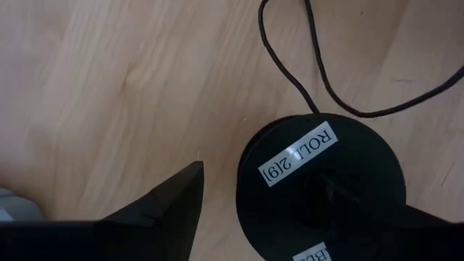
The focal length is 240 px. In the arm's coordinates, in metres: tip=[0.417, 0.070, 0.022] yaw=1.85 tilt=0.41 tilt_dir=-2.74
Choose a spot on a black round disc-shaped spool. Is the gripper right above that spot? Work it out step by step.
Black round disc-shaped spool: pixel (318, 180)
Going straight down, the gripper lands at: (255, 173)
Gap right in the picture ≈ 0.024 m
Gap up in the picture ≈ -0.001 m
Picture right, in the arm's axes = (cos(yaw), sin(yaw)) = (cos(1.85), sin(1.85)) = (-0.276, 0.961)
Picture up, in the arm's axes = (-sin(yaw), cos(yaw)) = (-0.961, -0.276)
Move = gap right × picture right + gap up × picture up = 0.024 × (-0.276, 0.961) + (-0.001) × (-0.961, -0.276) = (-0.006, 0.023) m
Goal = tip + move = (0.417, 0.070) + (-0.006, 0.023) = (0.411, 0.093) m
Distance to move = √((-0.006)² + 0.023²) = 0.024 m
Lined up (within 0.02 m)? 0.024 ≥ 0.02, so no
